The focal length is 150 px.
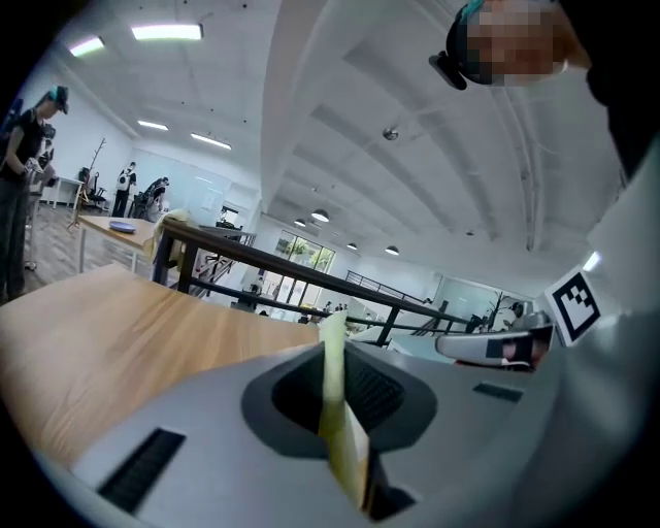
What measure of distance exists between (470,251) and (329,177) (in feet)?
16.785

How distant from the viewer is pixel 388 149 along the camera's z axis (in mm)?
2698

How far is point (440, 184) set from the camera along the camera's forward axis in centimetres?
295.2

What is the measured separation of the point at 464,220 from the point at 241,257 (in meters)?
5.502

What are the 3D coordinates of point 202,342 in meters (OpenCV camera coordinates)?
(-0.348, 0.213, 0.333)

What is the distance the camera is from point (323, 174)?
14.349 ft

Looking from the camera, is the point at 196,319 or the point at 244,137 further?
the point at 244,137

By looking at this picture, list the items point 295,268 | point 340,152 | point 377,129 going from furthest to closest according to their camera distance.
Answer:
1. point 340,152
2. point 377,129
3. point 295,268

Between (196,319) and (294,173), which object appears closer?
(196,319)

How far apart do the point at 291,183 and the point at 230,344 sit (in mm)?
6154

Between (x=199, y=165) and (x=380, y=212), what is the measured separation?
636.0 centimetres

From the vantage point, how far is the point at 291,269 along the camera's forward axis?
30.64 inches

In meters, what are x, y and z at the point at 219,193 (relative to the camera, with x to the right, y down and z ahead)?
(-3.393, -2.251, 3.971)

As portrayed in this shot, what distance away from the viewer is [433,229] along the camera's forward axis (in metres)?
5.082

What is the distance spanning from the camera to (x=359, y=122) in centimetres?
227.0

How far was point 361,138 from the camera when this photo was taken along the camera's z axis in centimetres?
266.0

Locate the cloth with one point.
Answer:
(334, 397)

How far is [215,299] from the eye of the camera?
5.834 feet
